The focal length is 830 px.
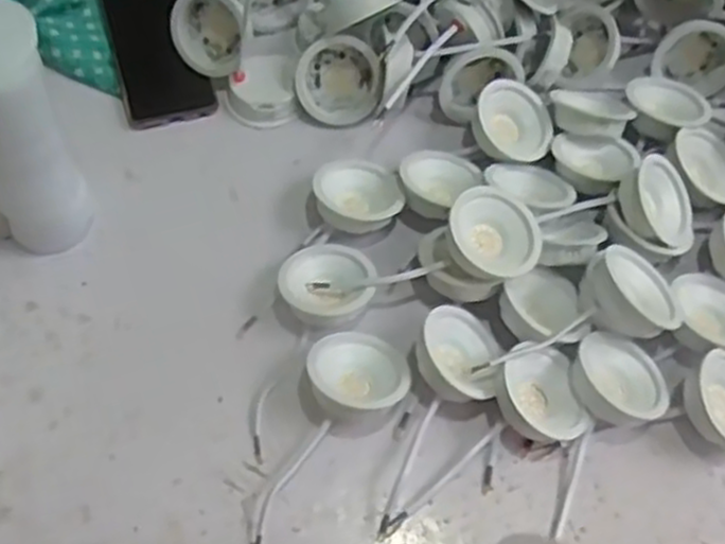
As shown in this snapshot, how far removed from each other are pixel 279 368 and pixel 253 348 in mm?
26

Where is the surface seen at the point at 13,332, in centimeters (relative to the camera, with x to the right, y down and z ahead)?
(-25.8, 4.5, 61.2)

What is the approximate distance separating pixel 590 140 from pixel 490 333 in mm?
191

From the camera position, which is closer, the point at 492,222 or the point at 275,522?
the point at 275,522

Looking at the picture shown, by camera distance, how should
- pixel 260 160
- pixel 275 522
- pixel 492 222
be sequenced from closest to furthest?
pixel 275 522 < pixel 492 222 < pixel 260 160

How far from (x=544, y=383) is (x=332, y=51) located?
318 millimetres

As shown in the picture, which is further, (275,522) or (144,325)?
(144,325)

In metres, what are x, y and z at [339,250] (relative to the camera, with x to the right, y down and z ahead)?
(-0.017, -0.016, 0.624)

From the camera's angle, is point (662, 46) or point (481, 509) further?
point (662, 46)

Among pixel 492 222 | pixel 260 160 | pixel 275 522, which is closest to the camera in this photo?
pixel 275 522

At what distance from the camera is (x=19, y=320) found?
0.616 metres

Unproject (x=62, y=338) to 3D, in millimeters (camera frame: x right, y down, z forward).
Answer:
(-222, 49, 612)

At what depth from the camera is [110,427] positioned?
58.4 cm

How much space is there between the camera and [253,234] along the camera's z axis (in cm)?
65.7

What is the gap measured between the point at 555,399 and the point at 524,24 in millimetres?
315

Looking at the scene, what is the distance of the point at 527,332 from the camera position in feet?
1.968

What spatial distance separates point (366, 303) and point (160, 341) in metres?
0.156

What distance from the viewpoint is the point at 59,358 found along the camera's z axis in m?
0.606

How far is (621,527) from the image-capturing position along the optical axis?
56.8cm

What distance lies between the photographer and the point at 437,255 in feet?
2.039

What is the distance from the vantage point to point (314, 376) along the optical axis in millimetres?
564

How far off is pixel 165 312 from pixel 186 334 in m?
0.024

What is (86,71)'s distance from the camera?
2.326 ft
